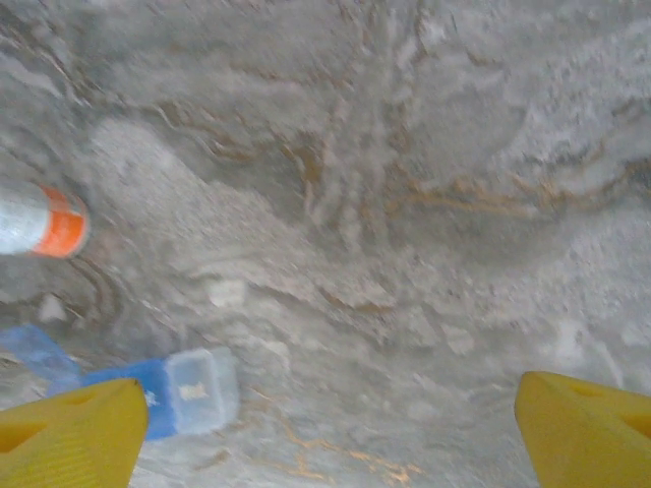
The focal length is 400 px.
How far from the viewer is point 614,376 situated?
0.166 metres

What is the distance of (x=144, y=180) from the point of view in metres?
0.250

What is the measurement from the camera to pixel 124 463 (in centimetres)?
8.5

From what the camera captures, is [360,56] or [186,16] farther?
[186,16]

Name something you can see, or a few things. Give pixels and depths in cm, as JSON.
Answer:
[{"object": "bottle", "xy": [41, 219], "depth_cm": 22.5}, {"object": "pill box", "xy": [192, 391], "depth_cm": 19.9}]

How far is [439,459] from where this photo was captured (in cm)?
18.3

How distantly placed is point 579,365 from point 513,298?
3.8 cm

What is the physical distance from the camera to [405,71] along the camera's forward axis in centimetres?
20.6

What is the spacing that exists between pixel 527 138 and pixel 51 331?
12.05 inches

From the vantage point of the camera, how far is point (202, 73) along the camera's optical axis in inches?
9.61

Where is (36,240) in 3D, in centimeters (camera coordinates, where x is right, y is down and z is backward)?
(-16.8, -0.2, -22.8)

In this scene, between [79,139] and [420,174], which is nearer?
[420,174]

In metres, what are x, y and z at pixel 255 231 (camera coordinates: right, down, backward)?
(-0.040, -0.007, -0.223)

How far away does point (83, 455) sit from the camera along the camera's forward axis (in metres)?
0.072

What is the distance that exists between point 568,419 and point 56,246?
0.272 metres

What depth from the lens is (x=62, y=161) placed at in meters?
0.272

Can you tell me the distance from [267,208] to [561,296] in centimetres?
15.2

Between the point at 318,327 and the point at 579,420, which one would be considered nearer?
the point at 579,420
